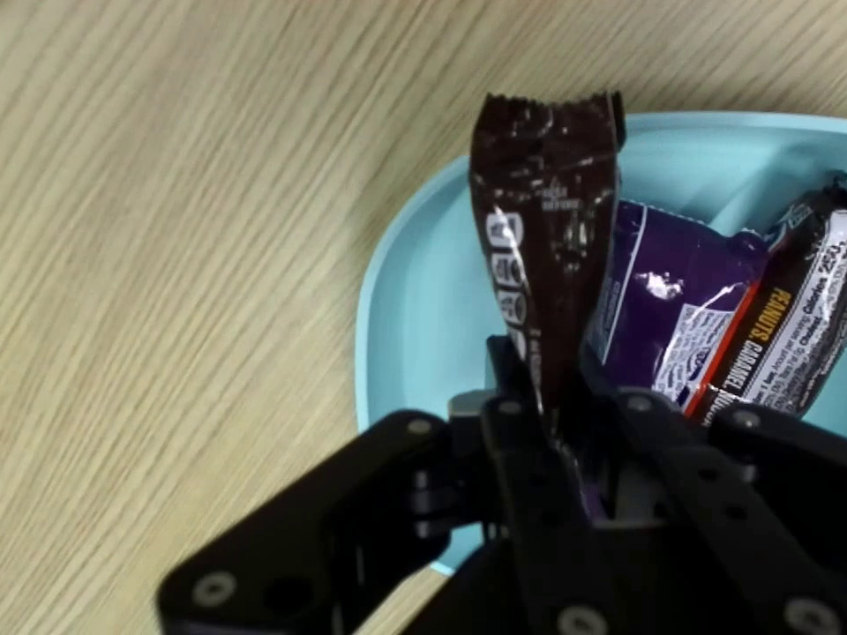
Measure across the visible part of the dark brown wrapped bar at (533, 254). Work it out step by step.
Physical size ~ 2.5 cm
Edges: (482, 250), (608, 261)
Size in the image = sqrt((608 - 482)**2 + (261 - 250)**2) = 126 px
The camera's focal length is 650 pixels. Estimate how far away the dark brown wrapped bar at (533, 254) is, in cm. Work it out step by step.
Depth = focal length * physical size / size in the image = 650 * 2.5 / 126 = 12.9 cm
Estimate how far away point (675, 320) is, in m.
0.197
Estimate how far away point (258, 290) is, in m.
0.228
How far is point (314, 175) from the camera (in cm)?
20.8
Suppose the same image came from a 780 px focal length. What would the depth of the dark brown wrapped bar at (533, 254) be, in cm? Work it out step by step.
Depth = focal length * physical size / size in the image = 780 * 2.5 / 126 = 15.5 cm
